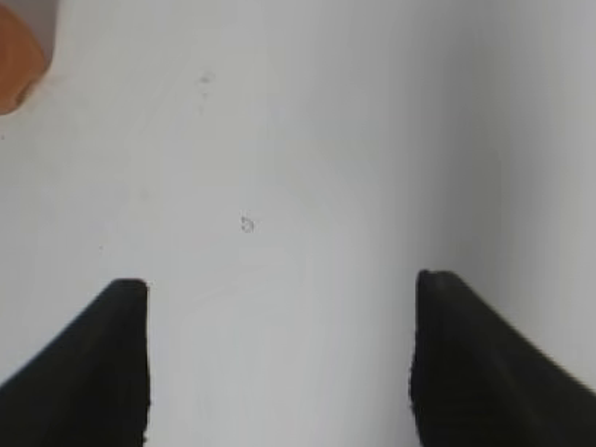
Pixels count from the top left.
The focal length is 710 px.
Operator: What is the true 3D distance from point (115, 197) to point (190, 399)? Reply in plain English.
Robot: I'd say 121 mm.
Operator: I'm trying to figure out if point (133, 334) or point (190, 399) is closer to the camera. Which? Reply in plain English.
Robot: Point (133, 334) is the nearer one.
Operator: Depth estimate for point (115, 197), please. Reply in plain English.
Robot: Roughly 402 mm.
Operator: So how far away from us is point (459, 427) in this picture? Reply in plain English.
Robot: Somewhere near 98 mm.
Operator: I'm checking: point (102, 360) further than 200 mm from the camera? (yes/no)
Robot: No.
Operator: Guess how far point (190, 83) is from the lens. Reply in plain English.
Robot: Close to 396 mm.
